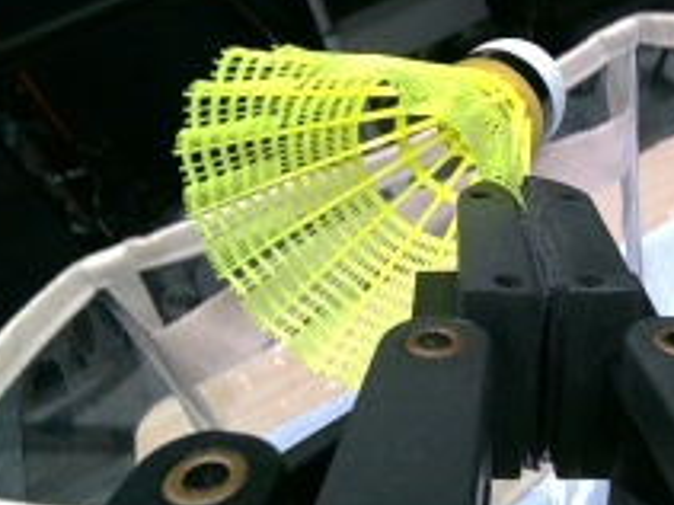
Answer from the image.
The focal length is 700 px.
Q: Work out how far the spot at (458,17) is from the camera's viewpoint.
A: around 1709mm
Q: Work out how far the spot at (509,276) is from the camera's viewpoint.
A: around 86mm
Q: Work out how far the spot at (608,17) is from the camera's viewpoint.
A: around 1131mm
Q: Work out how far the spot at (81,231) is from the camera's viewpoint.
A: around 1760mm
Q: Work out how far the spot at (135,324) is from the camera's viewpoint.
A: around 239mm
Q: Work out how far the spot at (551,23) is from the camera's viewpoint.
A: around 1189mm
